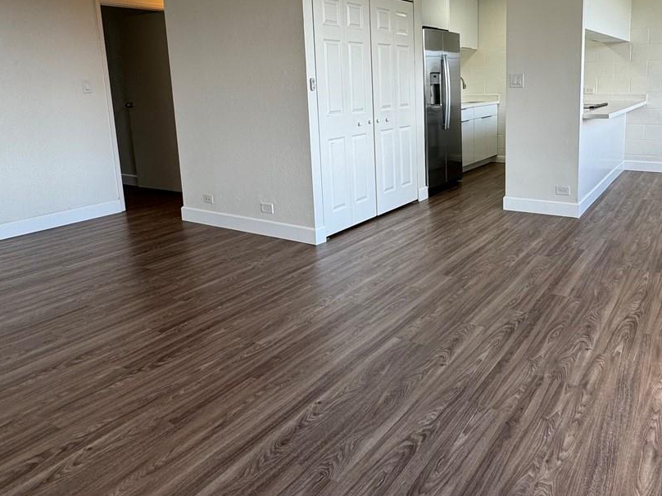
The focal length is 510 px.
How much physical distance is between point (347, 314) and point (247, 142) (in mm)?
2147

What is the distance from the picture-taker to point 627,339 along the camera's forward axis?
2472mm

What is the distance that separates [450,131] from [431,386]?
13.5 feet

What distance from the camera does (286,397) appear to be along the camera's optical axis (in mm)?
2418

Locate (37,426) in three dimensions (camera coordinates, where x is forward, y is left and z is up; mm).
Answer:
(2483, 1144, -682)

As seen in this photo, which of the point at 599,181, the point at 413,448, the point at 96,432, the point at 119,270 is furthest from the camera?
the point at 599,181

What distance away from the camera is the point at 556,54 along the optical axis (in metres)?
4.09

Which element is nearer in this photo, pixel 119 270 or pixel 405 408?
pixel 405 408

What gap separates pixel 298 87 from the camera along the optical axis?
4.03 m

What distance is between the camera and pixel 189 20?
4.60 m

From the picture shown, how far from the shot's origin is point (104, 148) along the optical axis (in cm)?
573

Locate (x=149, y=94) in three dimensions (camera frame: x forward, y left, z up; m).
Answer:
(6.59, 2.15, 1.96)

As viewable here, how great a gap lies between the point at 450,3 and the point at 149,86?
388cm

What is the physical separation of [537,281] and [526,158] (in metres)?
1.81

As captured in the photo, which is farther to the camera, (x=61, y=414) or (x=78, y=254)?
(x=78, y=254)

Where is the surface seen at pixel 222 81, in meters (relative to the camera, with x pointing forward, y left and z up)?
(4.55, 0.90, 1.50)

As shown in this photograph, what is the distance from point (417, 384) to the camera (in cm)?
237

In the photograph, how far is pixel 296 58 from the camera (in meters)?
3.95

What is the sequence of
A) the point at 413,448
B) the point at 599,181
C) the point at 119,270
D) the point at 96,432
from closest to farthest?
the point at 413,448
the point at 96,432
the point at 119,270
the point at 599,181

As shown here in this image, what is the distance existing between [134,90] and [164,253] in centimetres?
322

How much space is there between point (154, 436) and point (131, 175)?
5614 millimetres

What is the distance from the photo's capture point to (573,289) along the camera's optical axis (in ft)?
10.0

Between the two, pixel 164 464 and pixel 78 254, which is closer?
pixel 164 464
